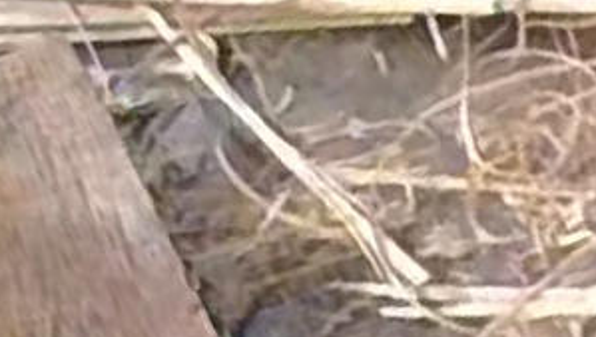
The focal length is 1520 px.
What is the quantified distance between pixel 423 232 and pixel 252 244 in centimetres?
6.2

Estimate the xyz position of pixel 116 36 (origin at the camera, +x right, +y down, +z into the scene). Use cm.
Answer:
(-8.1, -5.9, 67.9)

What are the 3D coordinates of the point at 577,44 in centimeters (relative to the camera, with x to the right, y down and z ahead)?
(11.4, -5.0, 62.6)

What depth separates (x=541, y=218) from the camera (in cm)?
55.7

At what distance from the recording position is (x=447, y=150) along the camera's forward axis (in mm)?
587

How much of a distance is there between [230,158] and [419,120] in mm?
77

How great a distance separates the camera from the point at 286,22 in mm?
665

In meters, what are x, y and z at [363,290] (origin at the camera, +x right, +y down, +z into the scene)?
(0.023, 0.043, 0.534)

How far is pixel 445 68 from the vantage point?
0.633 metres

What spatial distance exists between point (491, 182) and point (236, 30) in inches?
5.99

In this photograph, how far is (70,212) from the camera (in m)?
0.505

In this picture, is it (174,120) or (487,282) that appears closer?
(487,282)

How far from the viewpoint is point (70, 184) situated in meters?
0.519

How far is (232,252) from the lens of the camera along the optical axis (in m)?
0.546

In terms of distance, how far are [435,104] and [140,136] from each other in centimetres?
12.1

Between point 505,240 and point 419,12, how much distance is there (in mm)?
141

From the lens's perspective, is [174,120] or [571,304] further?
[174,120]

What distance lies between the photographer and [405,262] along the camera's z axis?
1.769ft

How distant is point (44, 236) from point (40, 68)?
96 mm

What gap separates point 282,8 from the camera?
0.665 meters
